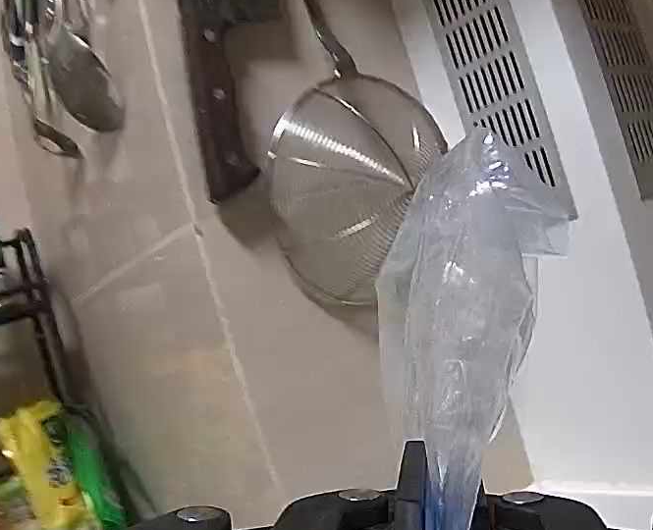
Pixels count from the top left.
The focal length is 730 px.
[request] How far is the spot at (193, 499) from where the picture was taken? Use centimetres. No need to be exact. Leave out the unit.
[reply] 60
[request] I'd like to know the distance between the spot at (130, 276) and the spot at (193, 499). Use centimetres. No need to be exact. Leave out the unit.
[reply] 19
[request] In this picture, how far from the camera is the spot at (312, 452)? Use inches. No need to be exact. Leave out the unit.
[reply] 19
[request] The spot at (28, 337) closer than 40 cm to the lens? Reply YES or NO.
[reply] NO
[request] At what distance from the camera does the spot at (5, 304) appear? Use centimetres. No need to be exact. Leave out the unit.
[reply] 75
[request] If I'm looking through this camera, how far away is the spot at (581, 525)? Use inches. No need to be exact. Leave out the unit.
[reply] 3
